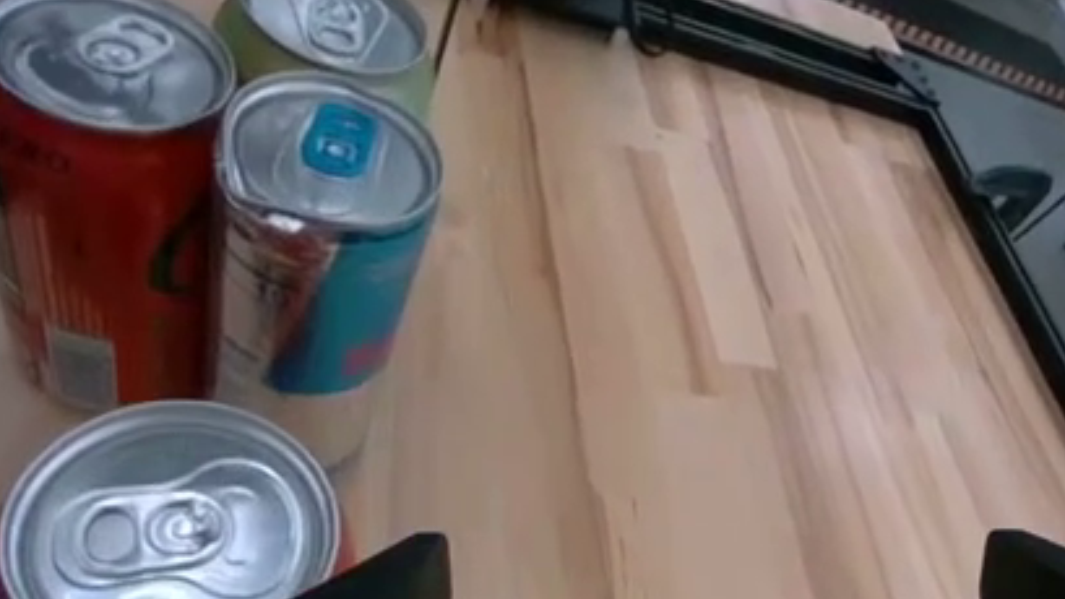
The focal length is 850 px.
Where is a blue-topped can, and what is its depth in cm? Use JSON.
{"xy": [326, 160], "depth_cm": 20.2}
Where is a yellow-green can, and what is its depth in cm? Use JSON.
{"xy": [308, 16], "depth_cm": 24.3}
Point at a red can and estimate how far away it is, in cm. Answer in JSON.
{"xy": [95, 76], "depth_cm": 20.0}
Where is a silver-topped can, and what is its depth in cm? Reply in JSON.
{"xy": [165, 529], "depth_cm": 15.1}
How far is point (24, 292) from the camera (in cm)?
23.2
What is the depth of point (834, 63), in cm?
75.0
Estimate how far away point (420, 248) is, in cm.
21.8
